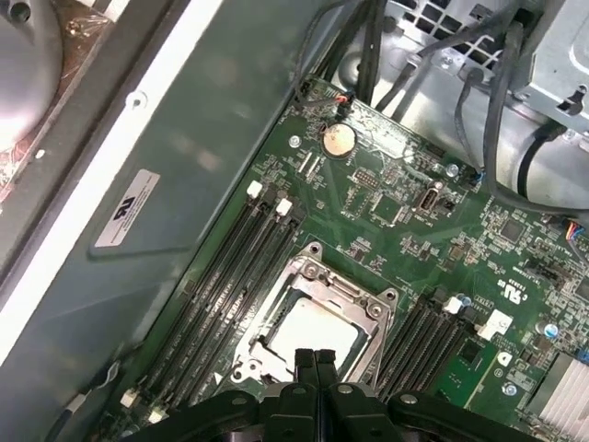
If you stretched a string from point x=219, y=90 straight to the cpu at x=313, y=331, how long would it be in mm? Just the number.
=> 148
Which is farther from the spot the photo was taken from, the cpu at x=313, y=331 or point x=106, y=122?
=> cpu at x=313, y=331
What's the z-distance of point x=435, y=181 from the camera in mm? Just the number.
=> 219
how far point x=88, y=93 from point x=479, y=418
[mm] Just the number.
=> 130
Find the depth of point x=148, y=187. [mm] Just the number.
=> 129
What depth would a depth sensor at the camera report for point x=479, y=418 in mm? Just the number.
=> 98
